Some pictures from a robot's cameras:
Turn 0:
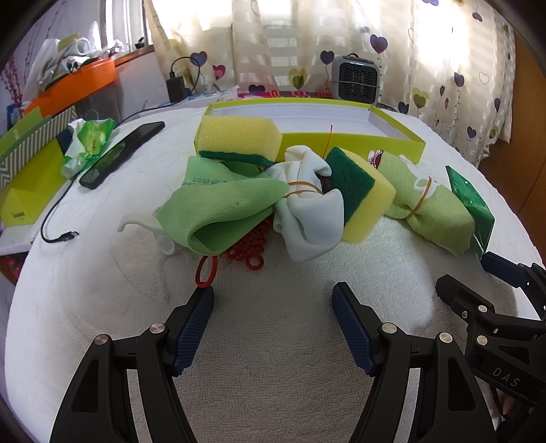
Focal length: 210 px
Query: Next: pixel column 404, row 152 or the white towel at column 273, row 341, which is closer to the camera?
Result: The nearer one is the white towel at column 273, row 341.
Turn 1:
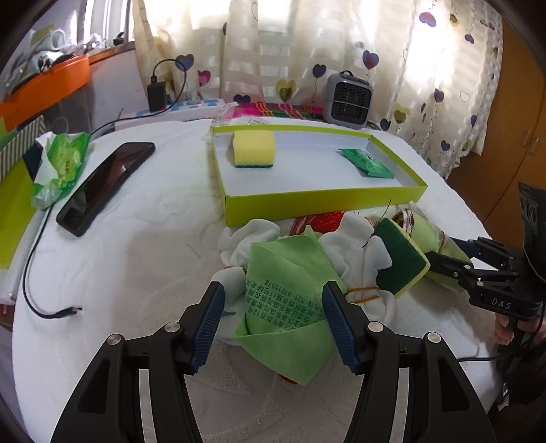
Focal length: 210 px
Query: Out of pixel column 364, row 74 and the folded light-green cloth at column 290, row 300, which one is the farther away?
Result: Pixel column 364, row 74 lies farther out.
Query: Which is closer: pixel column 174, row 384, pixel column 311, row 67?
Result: Pixel column 174, row 384 is the nearer one.
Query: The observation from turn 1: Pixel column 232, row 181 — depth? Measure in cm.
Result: Depth: 22.2cm.
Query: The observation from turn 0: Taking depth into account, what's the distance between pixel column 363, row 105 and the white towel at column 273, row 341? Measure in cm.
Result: About 37.5cm.
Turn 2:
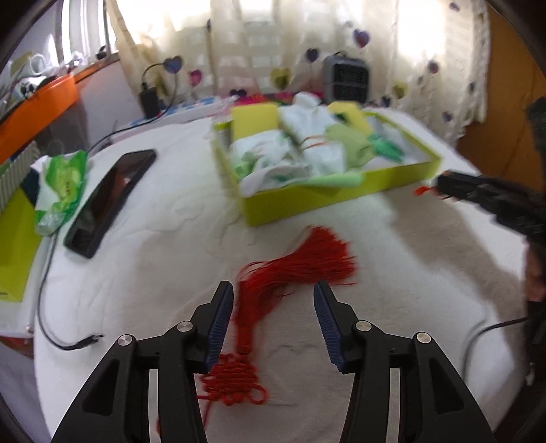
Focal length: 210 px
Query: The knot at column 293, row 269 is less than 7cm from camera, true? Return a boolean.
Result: False
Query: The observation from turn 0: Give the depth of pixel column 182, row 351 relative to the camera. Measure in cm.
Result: The depth is 6.7cm.
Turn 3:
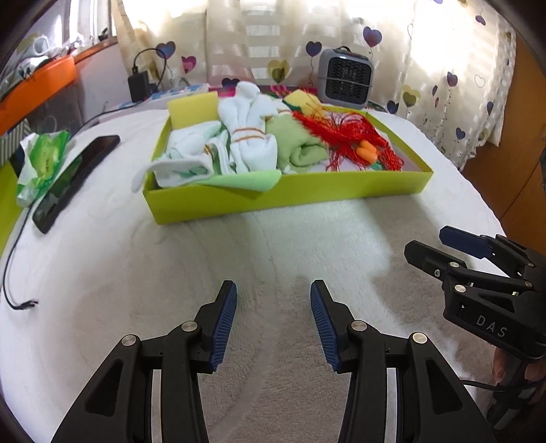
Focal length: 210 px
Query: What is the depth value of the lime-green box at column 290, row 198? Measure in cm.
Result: Depth: 15.9cm.
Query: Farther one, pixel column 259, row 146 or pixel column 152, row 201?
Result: The more distant is pixel column 259, row 146.
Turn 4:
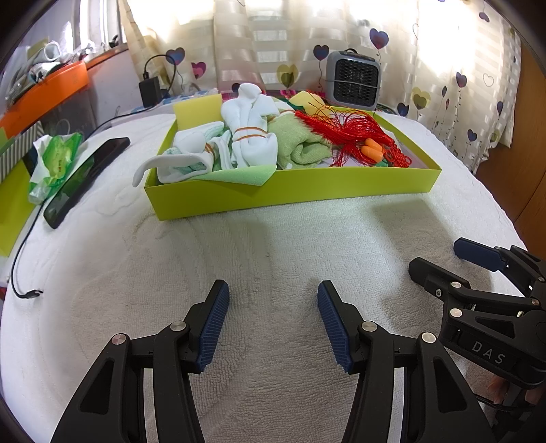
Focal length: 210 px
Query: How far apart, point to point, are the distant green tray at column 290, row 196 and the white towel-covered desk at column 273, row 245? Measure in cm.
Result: 4.1cm or so.
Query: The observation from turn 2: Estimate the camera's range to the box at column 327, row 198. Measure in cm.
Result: Roughly 17.8cm from the viewpoint.
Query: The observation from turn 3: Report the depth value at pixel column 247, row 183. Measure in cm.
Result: Looks like 12.2cm.
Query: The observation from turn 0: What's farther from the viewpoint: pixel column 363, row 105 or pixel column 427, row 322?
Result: Looks like pixel column 363, row 105.
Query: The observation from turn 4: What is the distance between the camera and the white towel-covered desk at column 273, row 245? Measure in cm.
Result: Maybe 14.4cm.
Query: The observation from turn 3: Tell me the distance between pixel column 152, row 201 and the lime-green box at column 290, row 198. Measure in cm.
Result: About 10.1cm apart.
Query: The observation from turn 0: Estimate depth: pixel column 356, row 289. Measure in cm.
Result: Its depth is about 12.1cm.
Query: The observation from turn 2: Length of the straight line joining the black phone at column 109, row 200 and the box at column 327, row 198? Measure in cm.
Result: Somewhere around 22.9cm.
